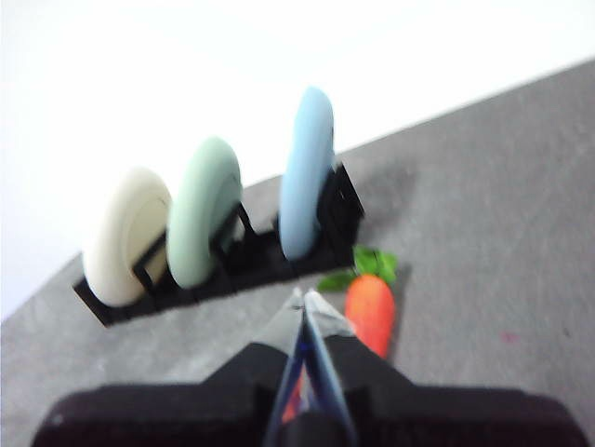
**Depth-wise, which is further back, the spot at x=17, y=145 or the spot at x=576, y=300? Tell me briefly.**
Looks like the spot at x=17, y=145.

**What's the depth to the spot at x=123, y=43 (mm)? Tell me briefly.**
Somewhere near 798 millimetres.

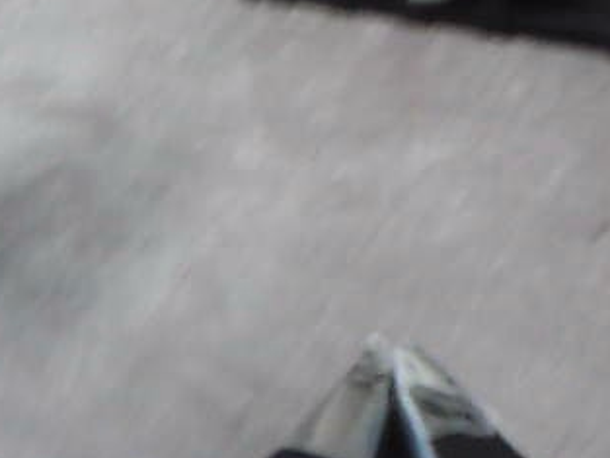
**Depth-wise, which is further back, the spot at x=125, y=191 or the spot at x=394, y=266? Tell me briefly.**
Looks like the spot at x=125, y=191.

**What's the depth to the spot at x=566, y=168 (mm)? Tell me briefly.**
Somewhere near 478 millimetres.

